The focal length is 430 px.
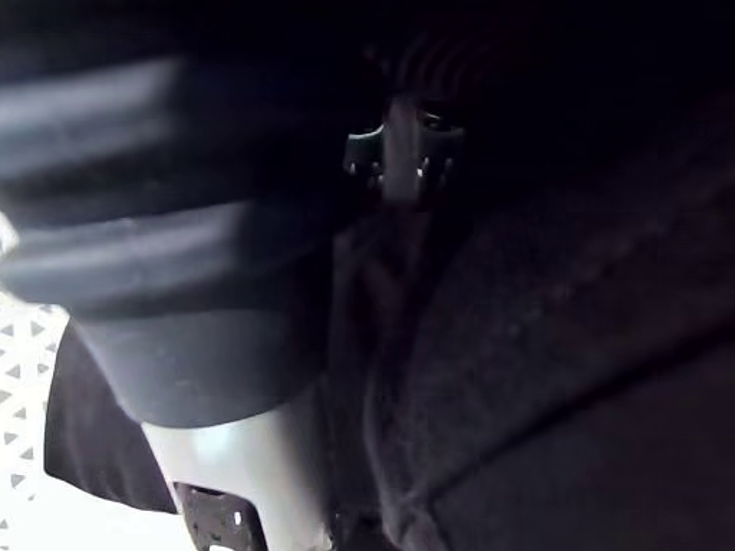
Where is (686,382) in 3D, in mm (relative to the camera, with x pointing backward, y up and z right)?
(-64, -16, 49)

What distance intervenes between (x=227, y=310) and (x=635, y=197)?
63 millimetres

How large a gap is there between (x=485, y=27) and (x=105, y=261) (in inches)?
2.51

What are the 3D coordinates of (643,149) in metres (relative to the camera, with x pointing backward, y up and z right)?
(-0.070, 0.020, 0.044)

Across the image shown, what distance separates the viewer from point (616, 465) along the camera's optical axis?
0.07 metres

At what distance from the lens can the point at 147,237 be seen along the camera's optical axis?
0.146 feet

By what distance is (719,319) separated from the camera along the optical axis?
0.06 m

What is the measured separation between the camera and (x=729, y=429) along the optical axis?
60mm

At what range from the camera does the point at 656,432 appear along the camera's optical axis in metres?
0.07

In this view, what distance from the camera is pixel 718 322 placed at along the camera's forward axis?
2.49 inches

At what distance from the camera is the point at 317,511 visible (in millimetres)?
66

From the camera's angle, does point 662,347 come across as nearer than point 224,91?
No

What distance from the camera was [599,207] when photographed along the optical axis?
70 mm

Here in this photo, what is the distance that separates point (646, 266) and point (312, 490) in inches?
2.47

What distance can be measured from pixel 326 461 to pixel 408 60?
65 millimetres

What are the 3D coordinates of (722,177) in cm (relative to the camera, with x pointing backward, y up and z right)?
(-6.1, 1.4, 5.0)

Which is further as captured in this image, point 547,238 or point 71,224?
point 547,238

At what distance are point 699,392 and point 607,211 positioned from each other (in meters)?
0.03

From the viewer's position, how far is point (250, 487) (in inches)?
2.45

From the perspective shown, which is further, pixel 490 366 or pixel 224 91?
pixel 490 366
